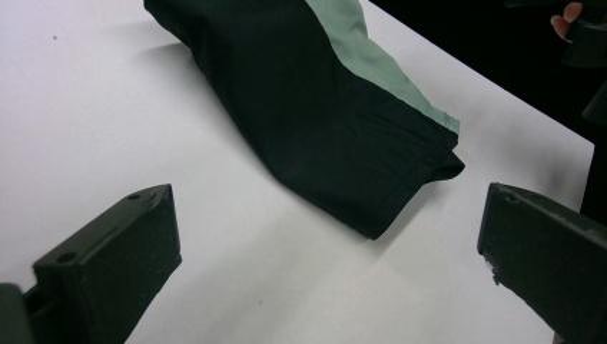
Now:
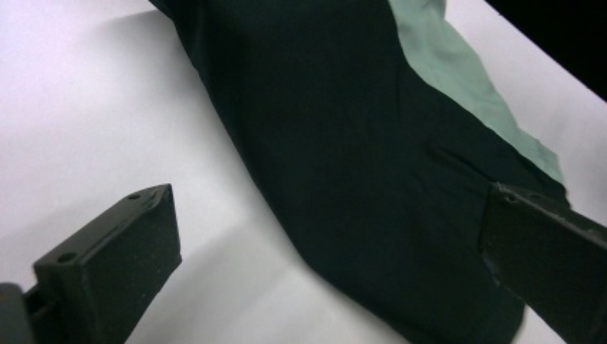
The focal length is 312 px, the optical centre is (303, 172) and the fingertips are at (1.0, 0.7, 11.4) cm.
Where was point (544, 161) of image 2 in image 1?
[447, 122]
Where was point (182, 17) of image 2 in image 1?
[194, 39]
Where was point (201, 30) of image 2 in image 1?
[205, 44]
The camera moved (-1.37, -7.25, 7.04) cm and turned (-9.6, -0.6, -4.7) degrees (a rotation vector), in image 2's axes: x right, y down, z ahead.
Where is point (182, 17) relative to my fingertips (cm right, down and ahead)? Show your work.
In image 1: (194, 39)
Lens distortion: small
With the camera's turn undone = (194, 39) rotated by (9.6, 0.6, 4.7) degrees = (202, -37)
Parallax in y = -37 - 17 = -54 px
Pixels from centre = -37 - 172 = -209 px
Depth = (focal length * move down - pixels from centre * move ahead) / parallax = (312 * (-7.25) - (-209) * 7.04) / (-54) = (-2262 - (-1471.36)) / (-54) = -790.64 / (-54) = 14.6 cm
Right of the camera = (x - centre x) * depth / focal length = (182 - 303) * 14.6 / 312 = -5.7 cm
Down from the camera = (y - centre y) * depth / focal length = (17 - 172) * 14.6 / 312 = -7.3 cm
From the fingertips = (right, down, depth) - fingertips = (-5.7, -7.3, 14.6) - (1.0, 0.7, 11.4) = (-6.7, -8.0, 3.2) cm
If I closed now, would that point be between the fingertips? no
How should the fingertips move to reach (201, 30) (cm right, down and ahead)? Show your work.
In image 1: (205, 44)
Lens distortion: small
With the camera's turn undone = (205, 44) rotated by (9.6, 0.6, 4.7) degrees = (214, -30)
Parallax in y = -30 - 30 = -60 px
Pixels from centre = -30 - 172 = -202 px
Depth = (focal length * move down - pixels from centre * move ahead) / parallax = (312 * (-7.25) - (-202) * 7.04) / (-60) = (-2262 - (-1422.08)) / (-60) = -839.92 / (-60) = 14.0 cm
Right of the camera = (x - centre x) * depth / focal length = (201 - 303) * 14.0 / 312 = -4.6 cm
Down from the camera = (y - centre y) * depth / focal length = (30 - 172) * 14.0 / 312 = -6.4 cm
From the fingertips = (right, down, depth) - fingertips = (-4.6, -6.4, 14.0) - (1.0, 0.7, 11.4) = (-5.6, -7.1, 2.6) cm
If I closed now, would that point be between the fingertips? no
